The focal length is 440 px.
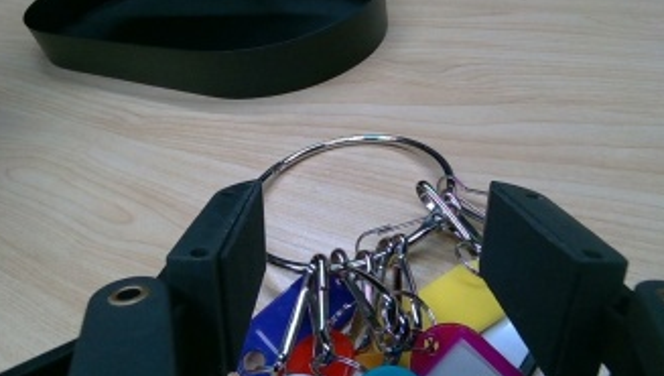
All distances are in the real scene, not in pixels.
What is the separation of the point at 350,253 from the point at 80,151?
173 millimetres

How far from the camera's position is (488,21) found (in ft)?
0.924

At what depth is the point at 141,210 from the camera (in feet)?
0.667

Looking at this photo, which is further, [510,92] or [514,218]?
[510,92]

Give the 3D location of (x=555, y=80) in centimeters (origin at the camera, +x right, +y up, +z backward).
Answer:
(11.5, 5.5, -22.6)

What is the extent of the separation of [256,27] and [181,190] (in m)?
0.171

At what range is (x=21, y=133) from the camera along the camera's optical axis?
27.3 centimetres

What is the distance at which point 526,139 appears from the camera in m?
0.197

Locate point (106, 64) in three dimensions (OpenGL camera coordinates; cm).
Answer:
(-15.0, 8.3, -29.7)

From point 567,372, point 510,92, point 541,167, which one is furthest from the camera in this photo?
point 510,92

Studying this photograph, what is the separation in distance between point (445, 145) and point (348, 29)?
94mm

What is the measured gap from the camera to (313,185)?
0.646 ft

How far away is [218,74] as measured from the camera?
0.251m

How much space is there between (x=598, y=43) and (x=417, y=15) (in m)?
0.114

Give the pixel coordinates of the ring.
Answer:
[356, 149]

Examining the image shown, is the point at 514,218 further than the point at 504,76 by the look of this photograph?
No

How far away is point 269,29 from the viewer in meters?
0.323

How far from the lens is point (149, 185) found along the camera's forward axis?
0.215 m
